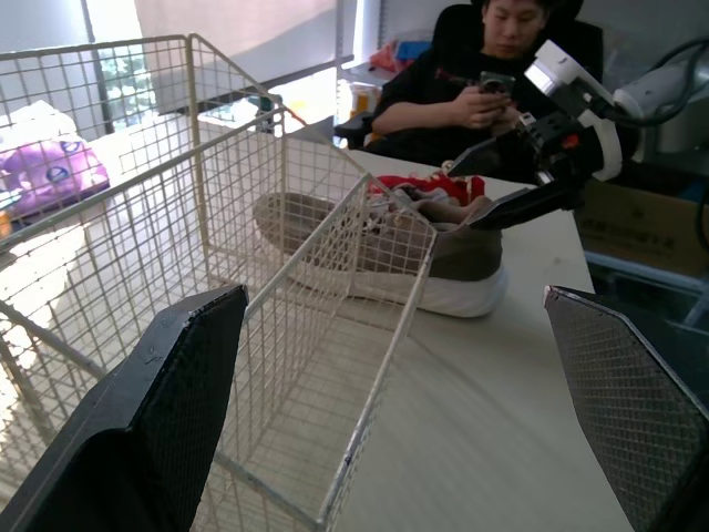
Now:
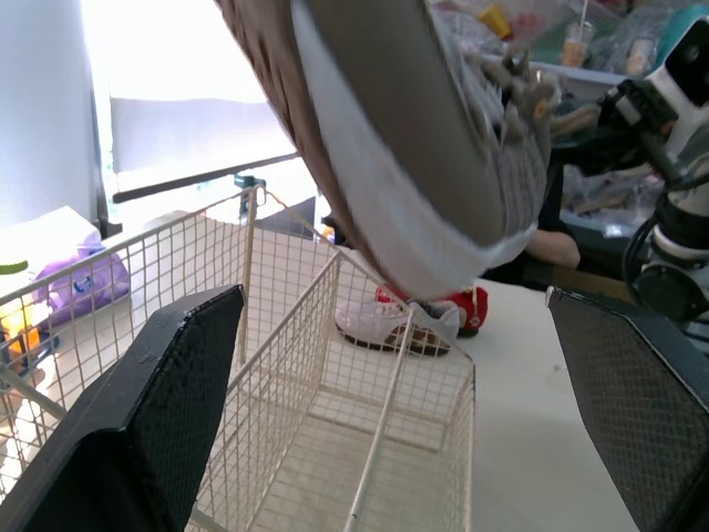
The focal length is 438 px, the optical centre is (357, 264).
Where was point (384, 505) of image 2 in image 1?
[338, 378]
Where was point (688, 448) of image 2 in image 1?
on the gripper
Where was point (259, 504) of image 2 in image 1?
hidden
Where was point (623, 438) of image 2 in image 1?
on the gripper
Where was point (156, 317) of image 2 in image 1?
on the gripper
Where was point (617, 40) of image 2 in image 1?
out of view
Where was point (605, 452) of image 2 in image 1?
on the gripper
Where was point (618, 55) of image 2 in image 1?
out of view
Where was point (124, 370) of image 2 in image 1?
on the gripper
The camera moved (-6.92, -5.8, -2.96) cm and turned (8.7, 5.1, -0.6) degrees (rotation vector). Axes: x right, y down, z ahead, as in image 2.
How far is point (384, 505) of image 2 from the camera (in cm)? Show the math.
In image 1: (338, 378)
Lens distortion: small
Without the rotation = (338, 378) rotated by (-8.7, -5.1, 0.6) degrees = (295, 453)
Parallax in x = 295 − 384 = -89 px
Pixels from centre = 295 − 357 = -62 px
Depth = (focal length × move right − pixels from centre × move ahead) ÷ parallax = (438 × (-6.92) − (-62) × (-2.96)) ÷ (-89) = (-3030.96 − 183.52) ÷ (-89) = -3214.48 ÷ (-89) = 36.1 cm
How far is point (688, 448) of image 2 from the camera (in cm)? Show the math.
In image 1: it moves with the camera, so can't triangulate
Estimated depth ≈ 6.1 cm
